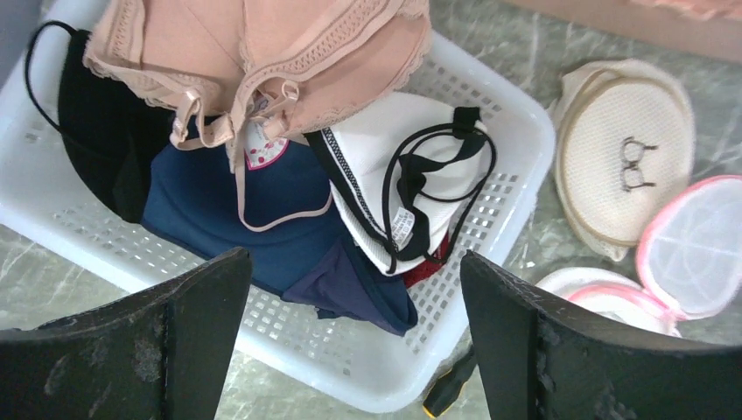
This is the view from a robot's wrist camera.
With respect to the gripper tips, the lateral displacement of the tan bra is 2.7 cm left.
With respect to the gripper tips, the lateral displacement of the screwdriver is 7.6 cm right.
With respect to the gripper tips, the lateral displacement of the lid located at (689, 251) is 35.3 cm right.
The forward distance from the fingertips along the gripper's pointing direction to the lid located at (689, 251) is 14.7 cm.
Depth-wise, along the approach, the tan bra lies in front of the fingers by 14.9 cm.
